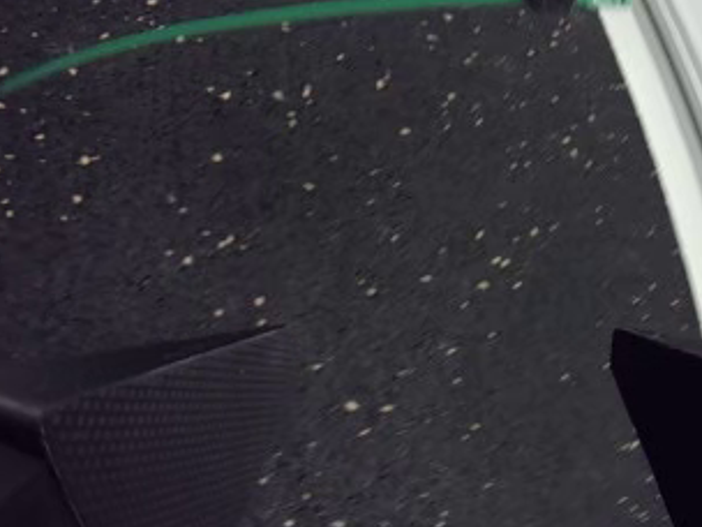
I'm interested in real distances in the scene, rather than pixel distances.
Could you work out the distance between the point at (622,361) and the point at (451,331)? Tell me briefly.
203 millimetres or so.
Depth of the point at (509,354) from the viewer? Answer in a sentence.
I'd estimate 307 millimetres.
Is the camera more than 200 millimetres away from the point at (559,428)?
Yep
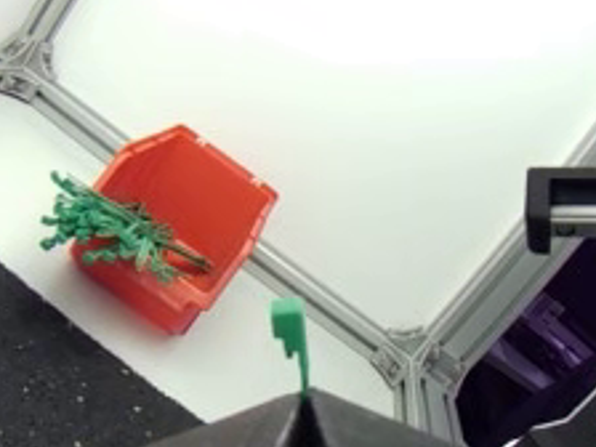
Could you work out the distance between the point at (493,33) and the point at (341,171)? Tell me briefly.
272 millimetres or so.
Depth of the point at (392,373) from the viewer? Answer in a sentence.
I'd estimate 787 millimetres.
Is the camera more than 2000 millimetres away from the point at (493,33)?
Nope
